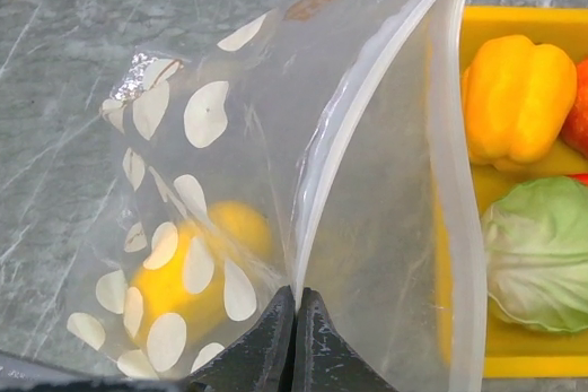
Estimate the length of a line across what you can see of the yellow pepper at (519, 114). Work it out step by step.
True size ~ 8.6 cm
Opposite edges: (519, 35), (519, 166)
Size in the image = 166 - 35 = 131 px
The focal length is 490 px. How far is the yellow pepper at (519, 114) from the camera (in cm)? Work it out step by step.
Distance = focal length * true size / size in the image = 490 * 8.6 / 131 = 32.2 cm
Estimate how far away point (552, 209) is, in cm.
27.9
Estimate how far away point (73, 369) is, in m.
0.334
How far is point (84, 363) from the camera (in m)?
0.335
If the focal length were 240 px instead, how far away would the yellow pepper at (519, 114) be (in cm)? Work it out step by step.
Distance = focal length * true size / size in the image = 240 * 8.6 / 131 = 15.8 cm
